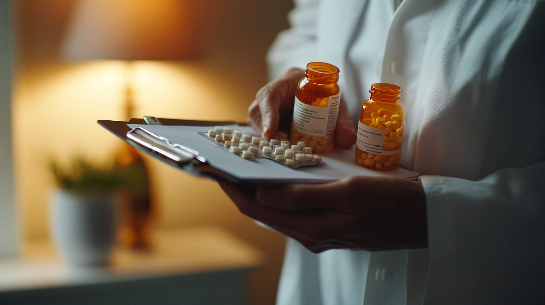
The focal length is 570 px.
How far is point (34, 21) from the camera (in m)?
1.04
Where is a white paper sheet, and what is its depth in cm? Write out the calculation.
Location: (267, 165)
Endpoints: (127, 124), (415, 176)
Size in the image = sqrt((415 - 127)^2 + (176 - 124)^2) = 293 px
Actual size ≈ 26.2 cm
Distance = focal length * actual size / size in the image = 570 * 26.2 / 293 = 51.0 cm
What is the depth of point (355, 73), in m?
0.67
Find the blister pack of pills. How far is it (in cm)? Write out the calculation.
Location: (262, 147)
Endpoints: (199, 132), (324, 162)
Size in the image = sqrt((324 - 199)^2 + (162 - 132)^2) = 129 px
Actual size ≈ 12.1 cm
Distance = focal length * actual size / size in the image = 570 * 12.1 / 129 = 53.5 cm
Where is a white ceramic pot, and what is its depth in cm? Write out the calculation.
Location: (84, 226)
Endpoints: (76, 193), (94, 265)
Size in the image = sqrt((94 - 76)^2 + (265 - 193)^2) = 74 px
Actual size ≈ 12.9 cm
Distance = focal length * actual size / size in the image = 570 * 12.9 / 74 = 99.4 cm
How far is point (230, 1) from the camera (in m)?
1.20
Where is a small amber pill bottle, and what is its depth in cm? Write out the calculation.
Location: (316, 108)
Endpoints: (312, 149), (322, 63)
Size in the image = sqrt((322 - 312)^2 + (149 - 63)^2) = 87 px
Actual size ≈ 8.7 cm
Distance = focal length * actual size / size in the image = 570 * 8.7 / 87 = 57.0 cm
